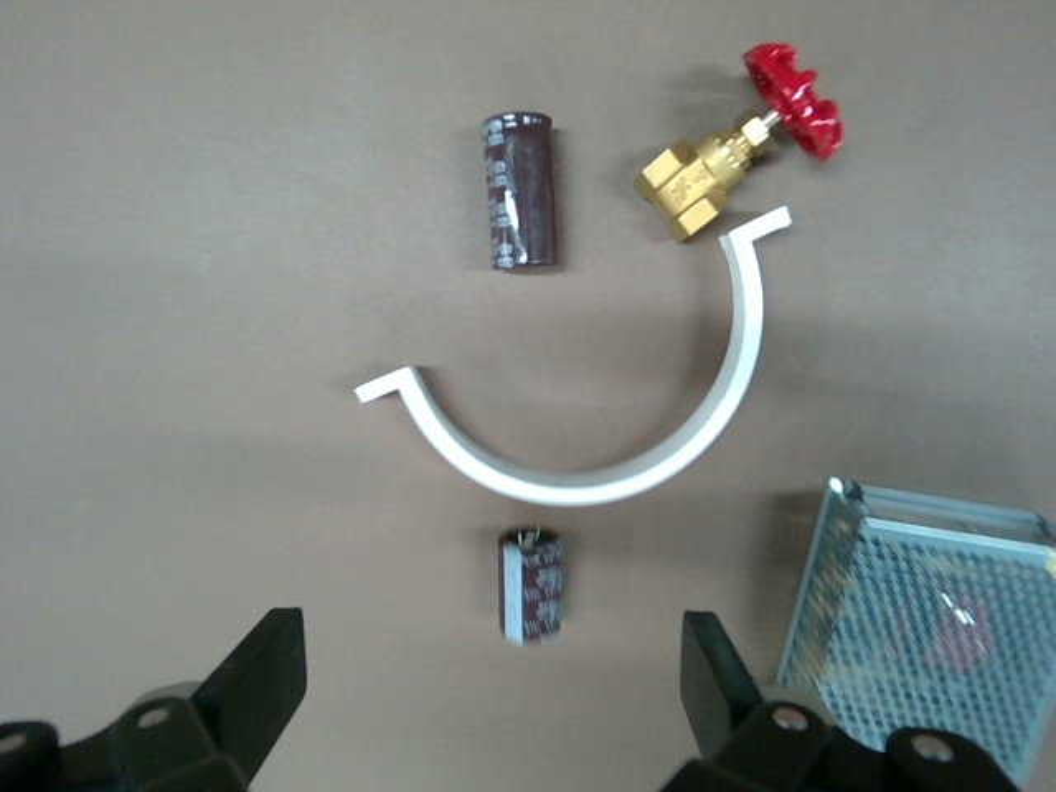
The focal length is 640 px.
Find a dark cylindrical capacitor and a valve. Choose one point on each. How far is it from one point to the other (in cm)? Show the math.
Dark cylindrical capacitor: pixel (518, 152), depth ≈ 25.8 cm
Valve: pixel (687, 182), depth ≈ 25.9 cm
Offset across the image ≈ 6.9 cm
Depth offset = 25.9 − 25.8 = 0.1 cm
Distance = √(offset across the image² + depth offset²) = √(6.9² + 0.1²) = 6.9 cm
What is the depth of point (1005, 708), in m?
0.280
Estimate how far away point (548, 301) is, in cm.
29.4
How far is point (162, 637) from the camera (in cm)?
33.6
